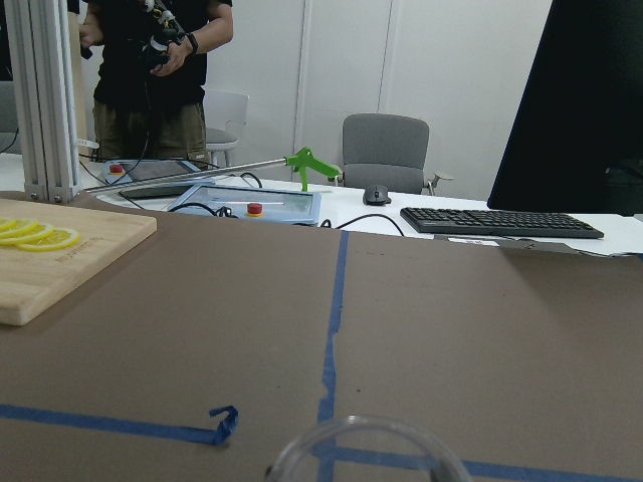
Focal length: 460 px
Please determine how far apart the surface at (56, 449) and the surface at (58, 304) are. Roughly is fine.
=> 17 cm.
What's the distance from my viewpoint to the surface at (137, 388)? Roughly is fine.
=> 30 cm.
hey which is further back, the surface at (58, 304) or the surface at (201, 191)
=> The surface at (201, 191).
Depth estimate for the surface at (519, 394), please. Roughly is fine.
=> 33 cm.
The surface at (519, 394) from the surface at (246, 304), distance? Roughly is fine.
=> 23 cm.
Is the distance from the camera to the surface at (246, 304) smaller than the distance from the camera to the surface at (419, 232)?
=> Yes.
